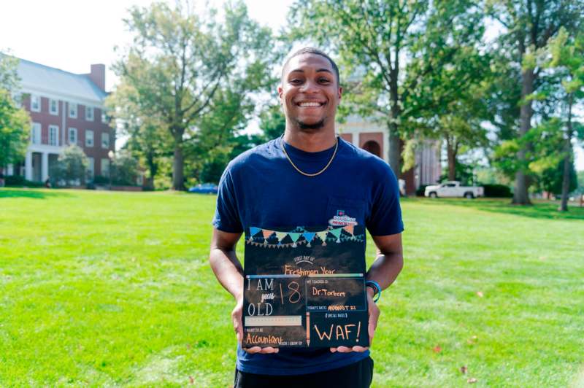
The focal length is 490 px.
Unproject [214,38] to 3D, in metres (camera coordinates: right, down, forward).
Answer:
(-6.52, -13.19, 41.06)

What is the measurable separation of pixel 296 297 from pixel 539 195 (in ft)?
260

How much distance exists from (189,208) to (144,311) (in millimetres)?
15985

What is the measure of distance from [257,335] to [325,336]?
10.9 inches

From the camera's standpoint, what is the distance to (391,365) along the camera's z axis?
494 cm

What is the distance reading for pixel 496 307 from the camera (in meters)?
6.93

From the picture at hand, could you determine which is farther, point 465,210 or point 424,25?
point 424,25

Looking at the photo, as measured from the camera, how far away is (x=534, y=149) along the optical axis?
28.4 metres

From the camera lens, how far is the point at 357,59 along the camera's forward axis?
1314 inches

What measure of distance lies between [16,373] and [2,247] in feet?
21.1

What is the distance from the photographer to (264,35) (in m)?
41.9

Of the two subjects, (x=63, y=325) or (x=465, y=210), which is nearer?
(x=63, y=325)

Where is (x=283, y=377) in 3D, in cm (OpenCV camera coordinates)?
(-4, 79, 209)

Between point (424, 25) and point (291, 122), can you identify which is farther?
point (424, 25)

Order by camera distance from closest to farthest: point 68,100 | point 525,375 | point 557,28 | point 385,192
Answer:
point 385,192 < point 525,375 < point 557,28 < point 68,100

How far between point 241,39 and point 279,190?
4216cm

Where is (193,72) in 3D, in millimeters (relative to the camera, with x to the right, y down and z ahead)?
(-8468, -10482, 41844)

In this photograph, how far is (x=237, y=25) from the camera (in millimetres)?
41281

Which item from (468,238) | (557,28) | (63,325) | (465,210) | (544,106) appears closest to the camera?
(63,325)

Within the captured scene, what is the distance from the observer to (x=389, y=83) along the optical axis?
33719 millimetres

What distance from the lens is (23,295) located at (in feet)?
21.8

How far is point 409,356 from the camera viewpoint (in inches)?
203

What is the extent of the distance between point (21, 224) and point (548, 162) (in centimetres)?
2504
